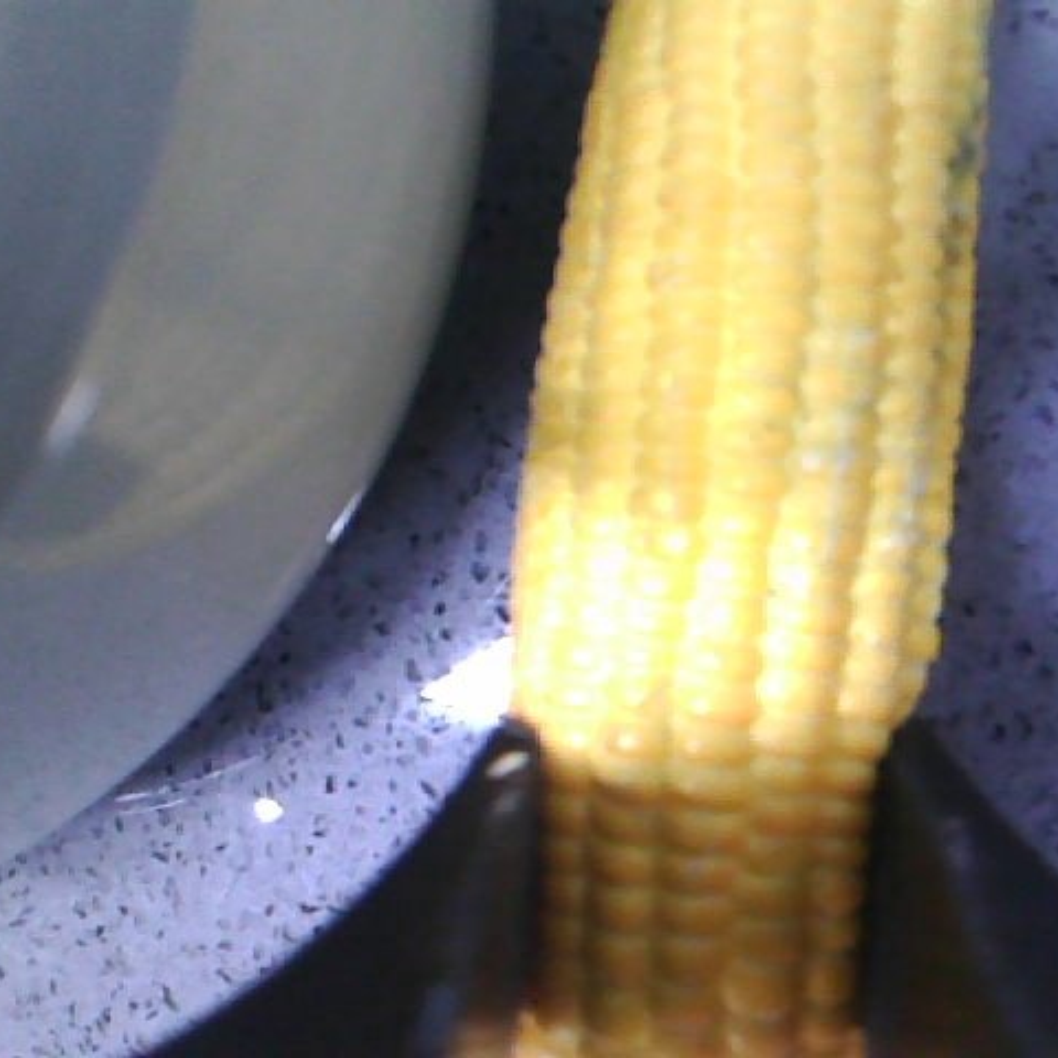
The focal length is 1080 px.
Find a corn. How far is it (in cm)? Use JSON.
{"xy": [759, 336], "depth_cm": 9.6}
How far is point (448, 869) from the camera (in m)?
0.079
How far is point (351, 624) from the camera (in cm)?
15.2
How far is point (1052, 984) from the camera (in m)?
0.065
